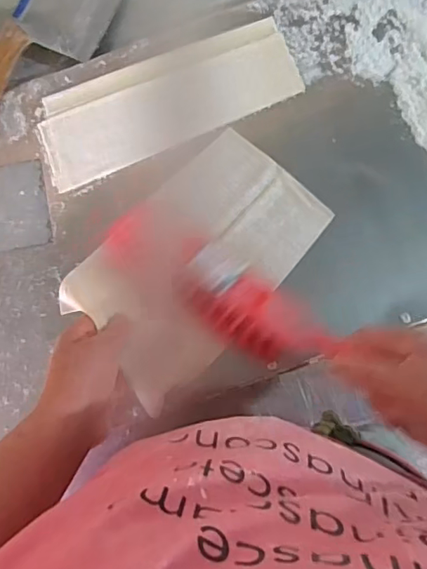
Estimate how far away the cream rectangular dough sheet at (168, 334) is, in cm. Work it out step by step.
Edges: (129, 385), (322, 203)
Actual size: about 24.1 cm
Size in the image = sqrt((322 - 129)^2 + (385 - 203)^2) = 265 px
Focal length: about 510 px
Distance from the camera = focal length * actual size / size in the image = 510 * 24.1 / 265 = 46.4 cm
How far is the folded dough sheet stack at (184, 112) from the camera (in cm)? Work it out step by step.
Edges: (44, 151), (288, 48)
Actual size: about 25.7 cm
Size in the image = sqrt((288 - 44)^2 + (151 - 48)^2) = 265 px
Distance from the camera = focal length * actual size / size in the image = 510 * 25.7 / 265 = 49.5 cm
